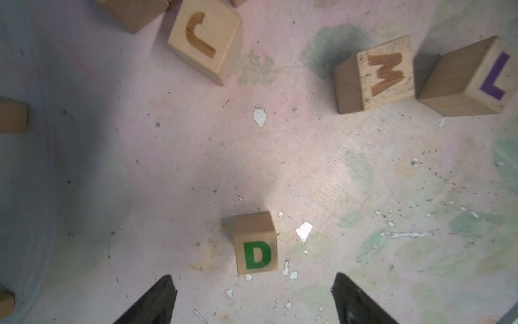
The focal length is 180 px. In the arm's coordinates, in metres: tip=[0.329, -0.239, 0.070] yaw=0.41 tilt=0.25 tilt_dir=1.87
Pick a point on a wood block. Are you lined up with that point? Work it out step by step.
Wood block: pixel (254, 234)
Spot straight below the gripper: (252, 245)
Offset right in the image: about 0.001 m
Offset up in the image: about 0.007 m
Image right, in the arm's axes = (cos(yaw), sin(yaw)) = (cos(0.41), sin(0.41)) = (0.917, 0.399)
Image up, in the arm's axes = (-sin(yaw), cos(yaw)) = (-0.399, 0.917)
Move = offset right * image right + offset up * image up = 0.001 * (0.917, 0.399) + 0.007 * (-0.399, 0.917) = (-0.002, 0.007) m
Goal = tip + move = (0.329, -0.239) + (-0.002, 0.007) = (0.327, -0.232) m
Distance to move = sqrt((-0.002)^2 + 0.007^2) = 0.007 m
Lined up (within 0.02 m)? 0.007 < 0.02, so yes
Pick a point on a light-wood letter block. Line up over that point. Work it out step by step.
Light-wood letter block: pixel (133, 14)
Spot straight below the gripper: (252, 245)
Offset right in the image: about -0.065 m
Offset up in the image: about 0.127 m
Image right, in the arm's axes = (cos(yaw), sin(yaw)) = (cos(0.41), sin(0.41)) = (0.917, 0.399)
Image up, in the arm's axes = (-sin(yaw), cos(yaw)) = (-0.399, 0.917)
Move = offset right * image right + offset up * image up = -0.065 * (0.917, 0.399) + 0.127 * (-0.399, 0.917) = (-0.110, 0.091) m
Goal = tip + move = (0.329, -0.239) + (-0.110, 0.091) = (0.219, -0.148) m
Distance to move = sqrt((-0.110)^2 + 0.091^2) = 0.143 m
Lined up before moving (within 0.02 m)? 0.143 >= 0.02, so no
